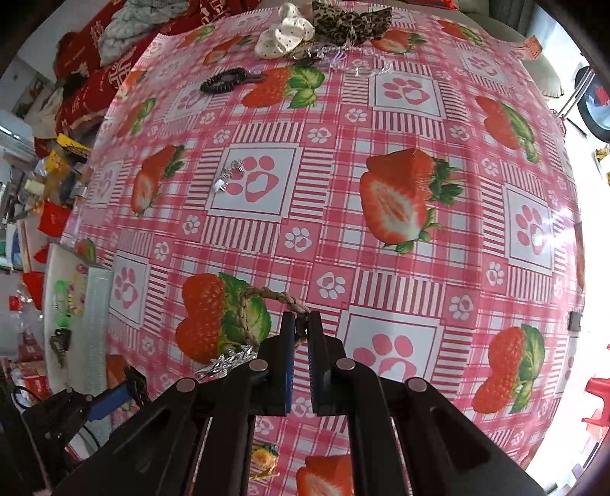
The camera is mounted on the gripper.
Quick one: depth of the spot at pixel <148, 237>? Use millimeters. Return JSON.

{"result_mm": 202}

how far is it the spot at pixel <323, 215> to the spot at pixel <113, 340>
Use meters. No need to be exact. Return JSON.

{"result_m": 0.27}

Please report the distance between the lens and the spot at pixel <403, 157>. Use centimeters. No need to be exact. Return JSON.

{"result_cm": 16}

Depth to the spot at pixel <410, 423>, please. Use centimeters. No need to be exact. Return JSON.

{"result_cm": 5}

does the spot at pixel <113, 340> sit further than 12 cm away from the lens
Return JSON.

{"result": true}

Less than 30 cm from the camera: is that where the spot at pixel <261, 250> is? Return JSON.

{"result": true}

